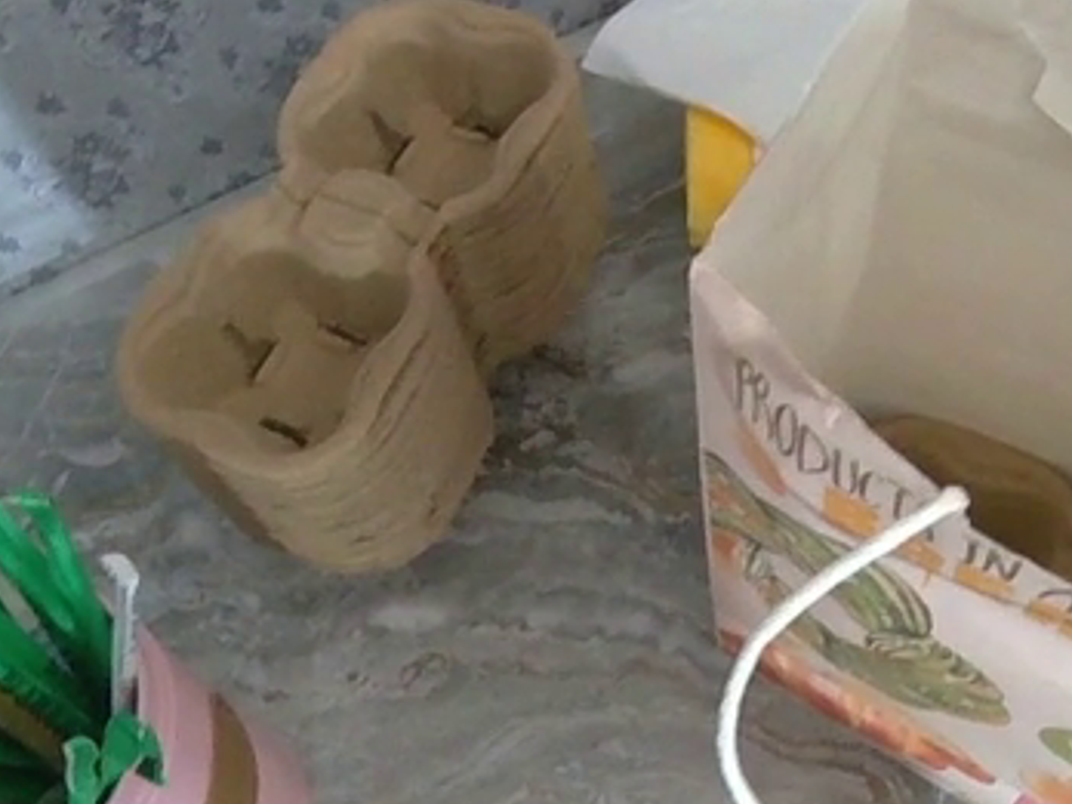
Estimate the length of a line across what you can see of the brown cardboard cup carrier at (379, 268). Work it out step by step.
Physical size ≈ 12.8 cm
Edges: (260, 199), (524, 352)
Apparent size = √((524 − 260)² + (352 − 199)²) = 305 px
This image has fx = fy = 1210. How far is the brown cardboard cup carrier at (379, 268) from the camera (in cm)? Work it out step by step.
Distance from the camera = focal length × physical size / apparent size = 1210 × 12.8 / 305 = 50.8 cm
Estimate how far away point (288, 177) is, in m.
0.456
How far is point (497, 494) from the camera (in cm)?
53.4
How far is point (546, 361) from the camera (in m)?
0.565
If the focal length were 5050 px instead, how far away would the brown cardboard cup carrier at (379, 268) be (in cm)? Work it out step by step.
Distance from the camera = focal length × physical size / apparent size = 5050 × 12.8 / 305 = 211.9 cm
